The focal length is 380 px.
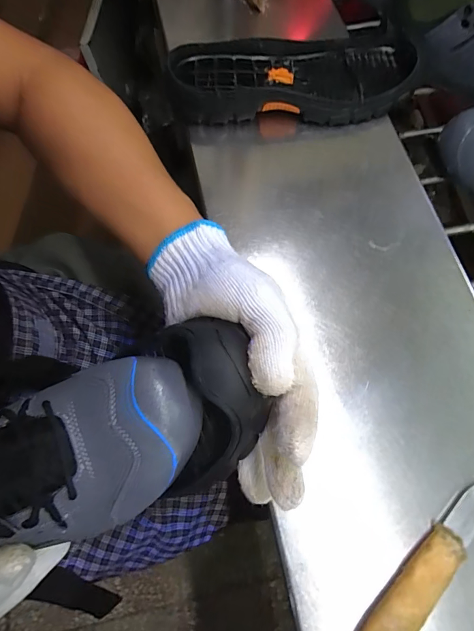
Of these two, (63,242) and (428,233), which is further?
(63,242)

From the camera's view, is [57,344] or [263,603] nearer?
[57,344]

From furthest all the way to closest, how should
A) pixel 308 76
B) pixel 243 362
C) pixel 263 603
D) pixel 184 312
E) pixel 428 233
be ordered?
pixel 263 603 → pixel 308 76 → pixel 428 233 → pixel 184 312 → pixel 243 362

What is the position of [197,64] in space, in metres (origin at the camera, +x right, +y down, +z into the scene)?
(-0.047, -0.295, 0.446)

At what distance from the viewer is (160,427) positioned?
221 millimetres

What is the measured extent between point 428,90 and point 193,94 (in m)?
0.319

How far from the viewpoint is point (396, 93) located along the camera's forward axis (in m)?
0.436

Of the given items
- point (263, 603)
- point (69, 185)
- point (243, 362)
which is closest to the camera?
point (243, 362)

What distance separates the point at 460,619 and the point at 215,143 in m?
0.510

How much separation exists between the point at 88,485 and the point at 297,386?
140 mm

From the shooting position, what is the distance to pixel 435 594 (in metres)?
0.270

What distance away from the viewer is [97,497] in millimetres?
233

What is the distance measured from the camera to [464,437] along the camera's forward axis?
323 mm

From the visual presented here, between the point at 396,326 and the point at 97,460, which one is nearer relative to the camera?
the point at 97,460

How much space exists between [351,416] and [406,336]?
95mm

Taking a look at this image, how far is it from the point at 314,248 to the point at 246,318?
0.617 feet

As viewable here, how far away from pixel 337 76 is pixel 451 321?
0.328m

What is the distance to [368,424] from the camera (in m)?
0.326

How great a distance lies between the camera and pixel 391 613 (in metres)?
0.267

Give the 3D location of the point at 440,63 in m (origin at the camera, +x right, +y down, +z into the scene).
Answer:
(0.241, -0.299, 0.453)

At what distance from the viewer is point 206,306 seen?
24.7cm

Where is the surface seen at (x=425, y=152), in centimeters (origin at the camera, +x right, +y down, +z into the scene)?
(37.0, -31.9, 74.6)

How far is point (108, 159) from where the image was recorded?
29.8 cm
